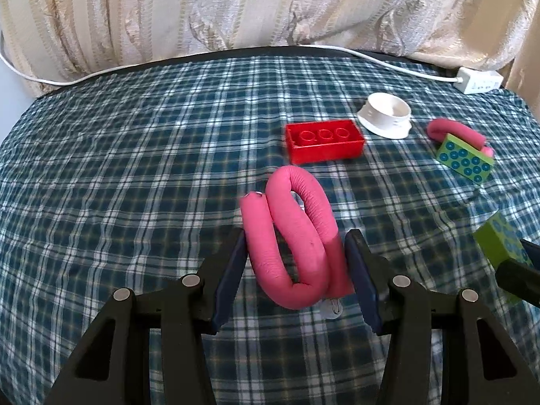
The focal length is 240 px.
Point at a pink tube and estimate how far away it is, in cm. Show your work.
Pixel: (290, 238)
Opposite edges: (248, 250), (337, 225)
Size in pixels = √((337 - 248)² + (250 - 225)²) = 92 px
Actual size ≈ 4.6 cm
Distance = focal length · actual size / size in pixels = 240 · 4.6 / 92 = 12.0 cm
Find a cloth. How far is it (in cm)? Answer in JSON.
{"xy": [136, 179], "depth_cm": 18.6}
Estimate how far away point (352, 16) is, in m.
0.338
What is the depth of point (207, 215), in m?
0.169
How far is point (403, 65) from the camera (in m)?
0.393
